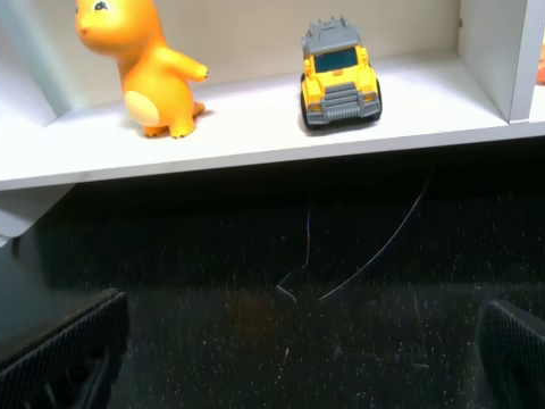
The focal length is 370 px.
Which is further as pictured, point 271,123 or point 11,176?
point 11,176

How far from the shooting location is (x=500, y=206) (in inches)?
12.44

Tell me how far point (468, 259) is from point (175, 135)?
284 millimetres

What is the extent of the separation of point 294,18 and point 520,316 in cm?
41.5

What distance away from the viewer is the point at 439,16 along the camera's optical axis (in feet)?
1.281

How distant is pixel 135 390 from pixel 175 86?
0.252 m

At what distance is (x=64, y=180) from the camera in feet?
1.208

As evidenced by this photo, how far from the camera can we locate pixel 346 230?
0.338 meters

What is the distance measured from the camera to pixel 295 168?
440 millimetres

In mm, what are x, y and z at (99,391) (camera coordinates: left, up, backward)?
(41, -44, -88)

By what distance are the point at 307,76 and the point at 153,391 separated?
25.5 centimetres

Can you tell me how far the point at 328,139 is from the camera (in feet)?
0.966

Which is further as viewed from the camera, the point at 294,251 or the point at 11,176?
the point at 11,176

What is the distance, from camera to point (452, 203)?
0.333m

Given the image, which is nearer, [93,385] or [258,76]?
[93,385]

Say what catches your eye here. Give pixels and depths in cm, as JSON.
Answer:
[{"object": "yellow truck", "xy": [340, 74], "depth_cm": 27.5}]

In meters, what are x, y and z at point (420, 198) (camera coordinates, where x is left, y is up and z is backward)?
(-0.143, 0.006, -0.350)

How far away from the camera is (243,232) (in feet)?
1.214
